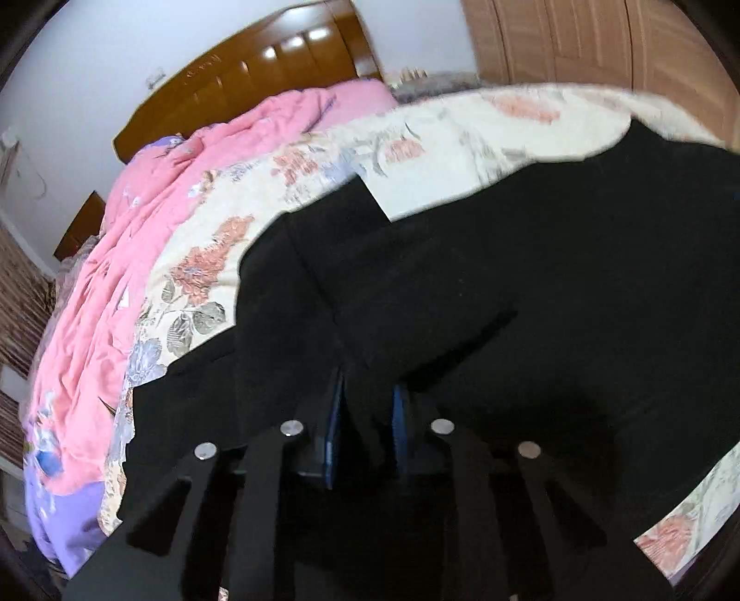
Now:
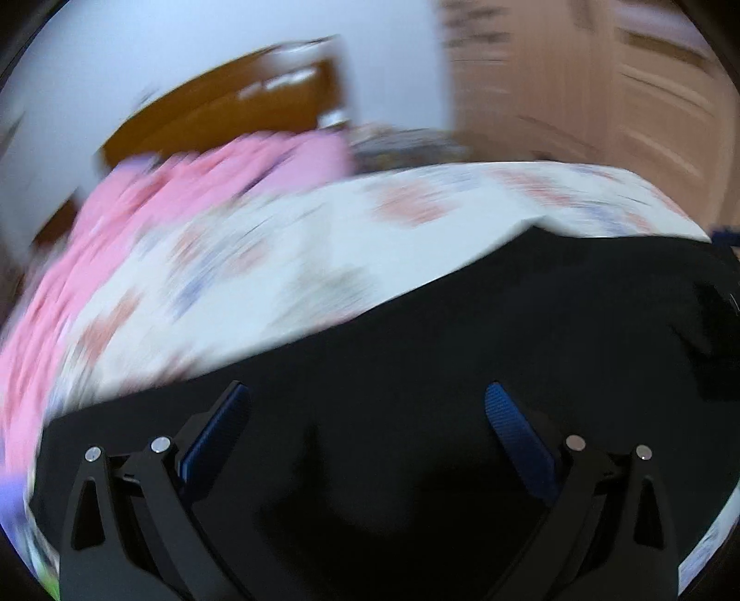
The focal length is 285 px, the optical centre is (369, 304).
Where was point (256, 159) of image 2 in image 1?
[305, 105]
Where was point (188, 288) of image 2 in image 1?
[329, 185]
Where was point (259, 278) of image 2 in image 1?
[432, 157]
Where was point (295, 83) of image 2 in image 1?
[318, 39]
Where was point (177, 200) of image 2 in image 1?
[231, 152]
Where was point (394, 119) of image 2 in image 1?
[422, 64]
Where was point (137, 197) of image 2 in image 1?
[176, 165]
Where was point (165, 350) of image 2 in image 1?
hidden
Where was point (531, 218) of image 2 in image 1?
[621, 123]
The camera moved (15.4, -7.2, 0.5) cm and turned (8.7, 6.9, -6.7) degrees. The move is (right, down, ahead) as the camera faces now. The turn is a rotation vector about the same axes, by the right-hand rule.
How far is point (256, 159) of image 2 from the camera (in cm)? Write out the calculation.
Same point in image 1: (305, 105)
Lens distortion: too large to triangulate
Depth ≈ 91.9 cm
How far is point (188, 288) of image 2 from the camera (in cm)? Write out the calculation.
Same point in image 1: (329, 185)
Lens distortion: too large to triangulate
Depth ≈ 29.5 cm
